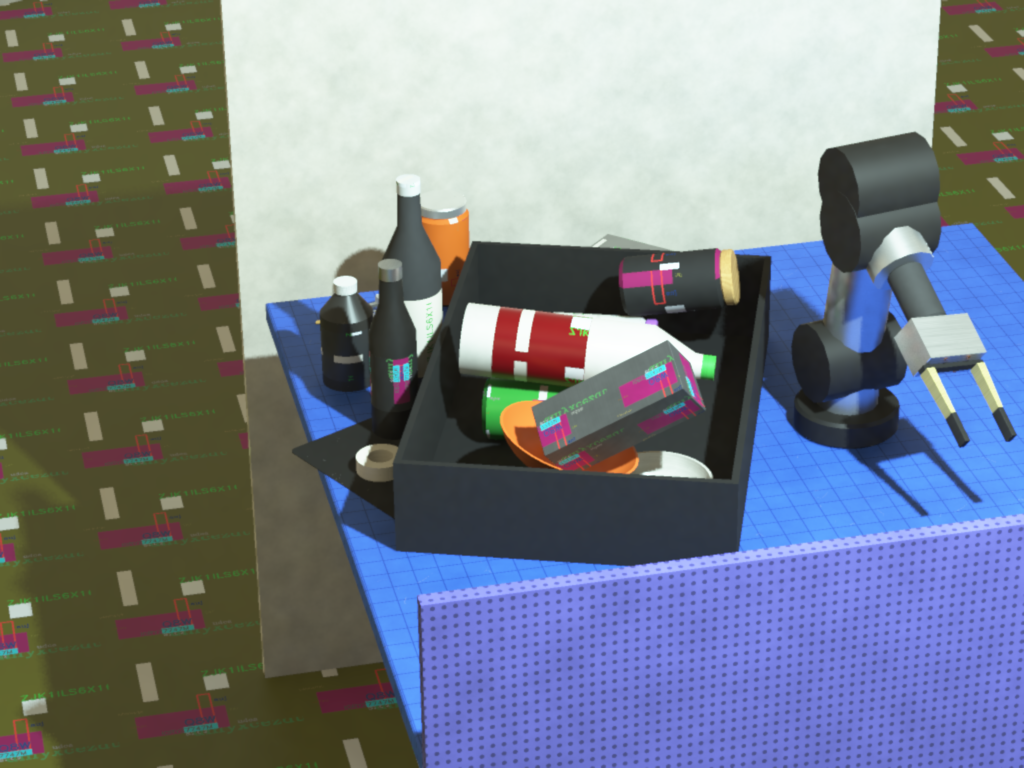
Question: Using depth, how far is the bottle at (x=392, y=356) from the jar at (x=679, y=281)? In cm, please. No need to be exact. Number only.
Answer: 40

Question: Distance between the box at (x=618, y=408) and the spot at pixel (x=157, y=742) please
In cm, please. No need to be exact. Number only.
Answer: 130

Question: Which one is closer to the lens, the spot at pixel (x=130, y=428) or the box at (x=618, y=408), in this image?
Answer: box at (x=618, y=408)

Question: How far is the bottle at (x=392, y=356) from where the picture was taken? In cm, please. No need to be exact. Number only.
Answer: 356

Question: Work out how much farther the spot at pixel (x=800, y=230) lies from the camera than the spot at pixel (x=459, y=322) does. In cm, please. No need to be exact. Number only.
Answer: 62

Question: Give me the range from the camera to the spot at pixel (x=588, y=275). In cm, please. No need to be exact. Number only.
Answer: 384

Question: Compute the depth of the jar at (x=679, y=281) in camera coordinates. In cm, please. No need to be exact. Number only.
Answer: 370

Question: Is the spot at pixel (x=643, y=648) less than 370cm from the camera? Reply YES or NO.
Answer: YES

